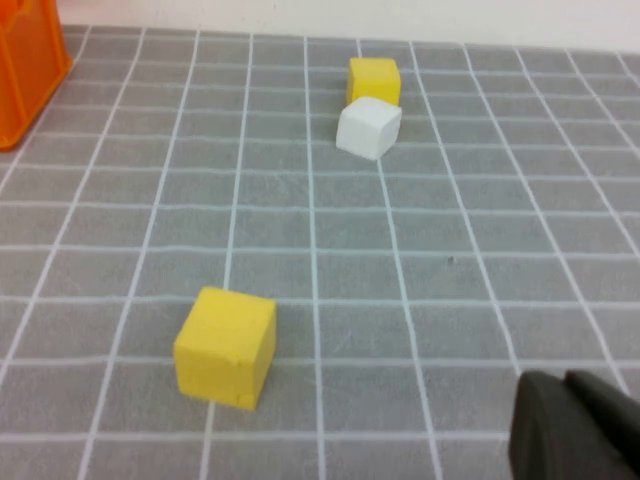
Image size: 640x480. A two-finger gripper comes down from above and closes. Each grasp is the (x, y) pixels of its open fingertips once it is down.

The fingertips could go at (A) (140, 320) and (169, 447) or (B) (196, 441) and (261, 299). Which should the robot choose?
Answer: B

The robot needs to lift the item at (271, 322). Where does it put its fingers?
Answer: [[171, 348], [291, 375]]

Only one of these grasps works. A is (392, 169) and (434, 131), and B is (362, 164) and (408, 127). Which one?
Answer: B

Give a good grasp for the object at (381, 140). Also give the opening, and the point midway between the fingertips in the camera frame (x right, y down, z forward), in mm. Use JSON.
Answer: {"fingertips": [[336, 125], [401, 150]], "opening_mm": 55, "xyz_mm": [37, -85, 440]}

